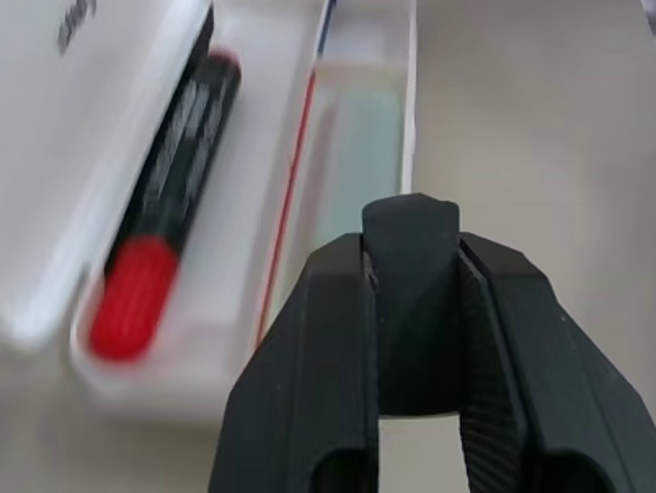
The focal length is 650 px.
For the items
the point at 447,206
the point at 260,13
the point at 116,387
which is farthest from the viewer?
the point at 260,13

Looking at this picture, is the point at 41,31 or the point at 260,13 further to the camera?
the point at 260,13

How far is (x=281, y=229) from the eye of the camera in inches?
7.95

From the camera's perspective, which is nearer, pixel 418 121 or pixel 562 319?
pixel 562 319

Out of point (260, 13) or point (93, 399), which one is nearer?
point (93, 399)

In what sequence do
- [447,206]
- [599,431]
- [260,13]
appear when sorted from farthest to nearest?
[260,13] → [447,206] → [599,431]

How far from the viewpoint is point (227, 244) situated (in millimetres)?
201

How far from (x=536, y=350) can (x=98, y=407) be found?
0.445ft

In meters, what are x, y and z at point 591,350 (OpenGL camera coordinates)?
(0.029, -0.011, -0.069)

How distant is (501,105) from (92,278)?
162 mm

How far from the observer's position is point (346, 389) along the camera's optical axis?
0.07 meters

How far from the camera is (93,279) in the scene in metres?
0.18

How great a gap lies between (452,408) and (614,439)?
0.03 metres

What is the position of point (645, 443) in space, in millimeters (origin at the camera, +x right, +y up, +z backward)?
(31, -19, -62)

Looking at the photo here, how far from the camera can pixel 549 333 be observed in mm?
70

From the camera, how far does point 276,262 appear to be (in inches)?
7.62

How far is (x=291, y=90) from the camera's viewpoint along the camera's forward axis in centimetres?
24.6

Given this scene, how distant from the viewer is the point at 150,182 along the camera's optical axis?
7.87 inches

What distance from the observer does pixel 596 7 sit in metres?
0.29

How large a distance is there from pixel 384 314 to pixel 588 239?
0.480ft

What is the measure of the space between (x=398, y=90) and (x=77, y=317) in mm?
137

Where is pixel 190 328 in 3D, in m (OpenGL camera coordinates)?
(-0.038, -0.023, -0.181)

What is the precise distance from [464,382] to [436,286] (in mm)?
13
